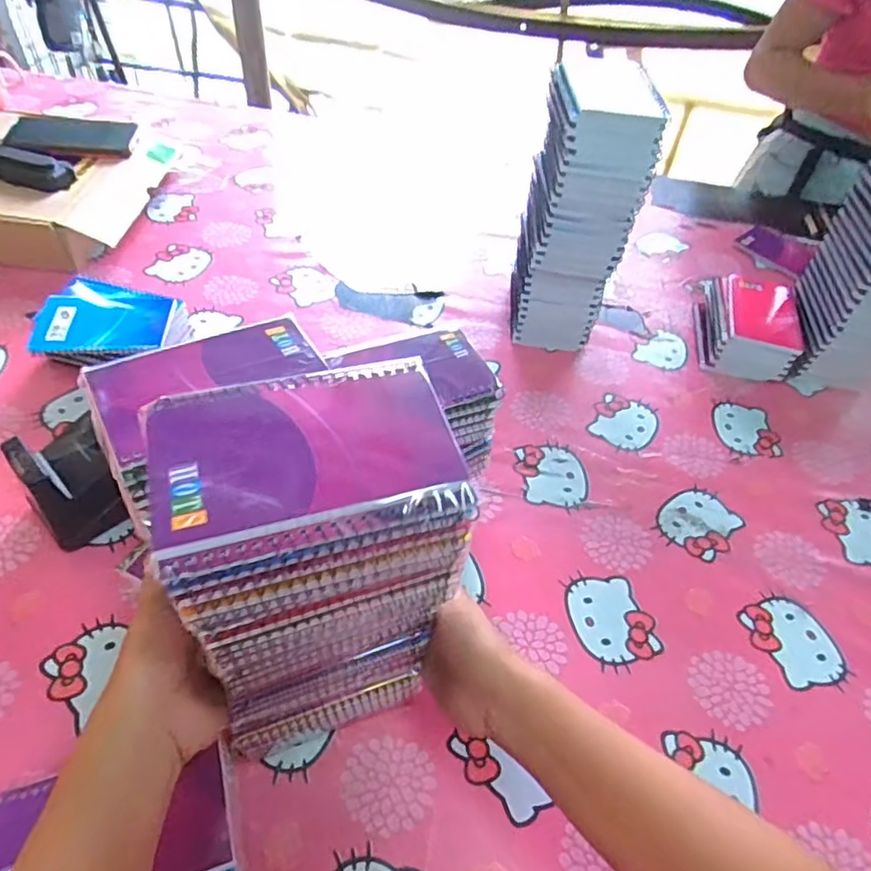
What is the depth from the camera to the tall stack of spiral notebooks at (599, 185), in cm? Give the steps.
Edge pixels: (616, 54), (556, 351)
True size parallel to the image plane ≈ 33.7 cm
Apparent size = √((616 - 556)² + (351 - 54)²) = 303 px
Focal length ≈ 600 px
Depth = focal length · true size / apparent size = 600 · 33.7 / 303 = 66.7 cm
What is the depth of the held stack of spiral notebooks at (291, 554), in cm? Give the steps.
Edge pixels: (264, 381), (264, 754)
True size parallel to the image plane ≈ 21.2 cm
Apparent size = 754 - 381 = 373 px
Depth = focal length · true size / apparent size = 600 · 21.2 / 373 = 34.1 cm
